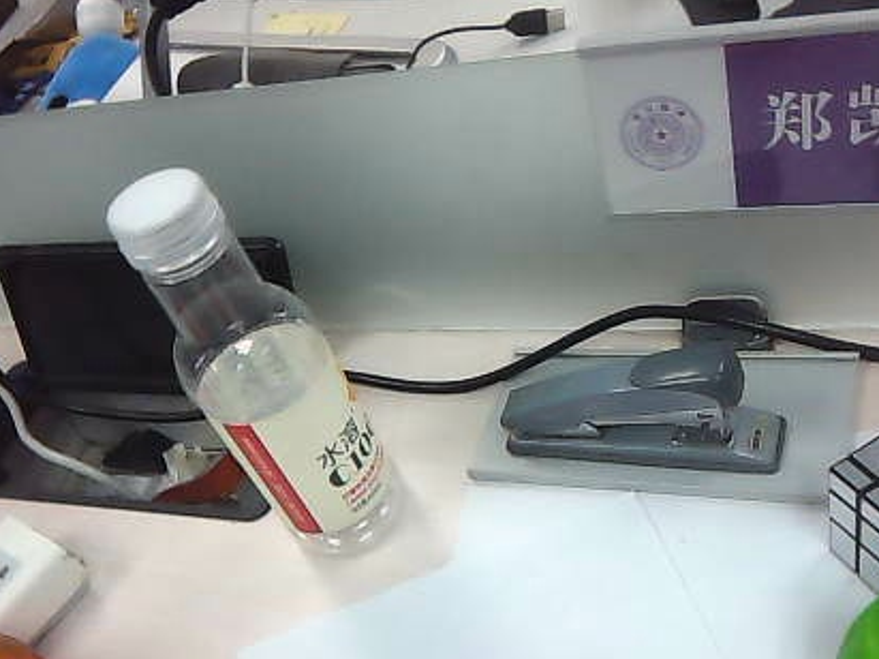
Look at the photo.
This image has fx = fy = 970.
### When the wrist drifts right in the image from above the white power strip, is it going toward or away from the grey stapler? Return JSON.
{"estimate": "toward"}

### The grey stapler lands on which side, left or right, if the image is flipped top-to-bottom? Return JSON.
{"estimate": "right"}

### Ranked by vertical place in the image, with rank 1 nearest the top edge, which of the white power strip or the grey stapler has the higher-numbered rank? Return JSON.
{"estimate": "the white power strip"}

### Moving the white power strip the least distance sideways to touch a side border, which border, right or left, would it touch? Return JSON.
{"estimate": "left"}

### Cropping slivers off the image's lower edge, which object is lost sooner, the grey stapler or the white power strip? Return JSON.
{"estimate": "the white power strip"}

